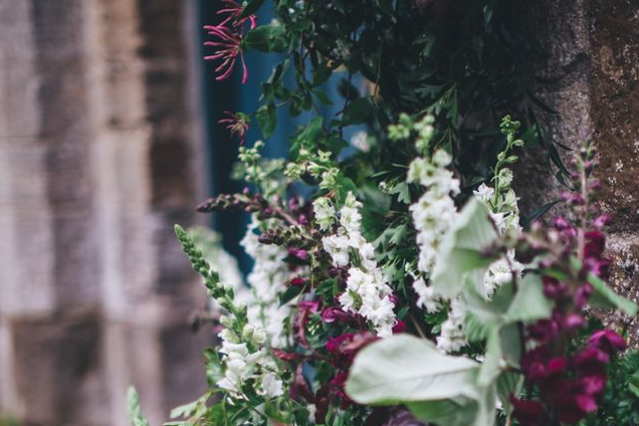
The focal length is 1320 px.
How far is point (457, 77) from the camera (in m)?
1.394
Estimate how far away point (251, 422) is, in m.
1.304
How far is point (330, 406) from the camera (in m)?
1.248
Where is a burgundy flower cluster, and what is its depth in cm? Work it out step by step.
Location: (567, 322)
Edge pixels: (557, 420), (587, 147)
Apparent size = √((587 − 557)² + (420 − 147)²) = 275 px
True size ≈ 22.3 cm
Distance from the camera = focal length × true size / apparent size = 1320 × 22.3 / 275 = 107.0 cm
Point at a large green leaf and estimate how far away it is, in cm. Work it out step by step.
Location: (409, 373)
Edge pixels: (351, 373), (476, 373)
Apparent size = 476 − 351 = 125 px
True size ≈ 10.3 cm
Distance from the camera = focal length × true size / apparent size = 1320 × 10.3 / 125 = 108.8 cm
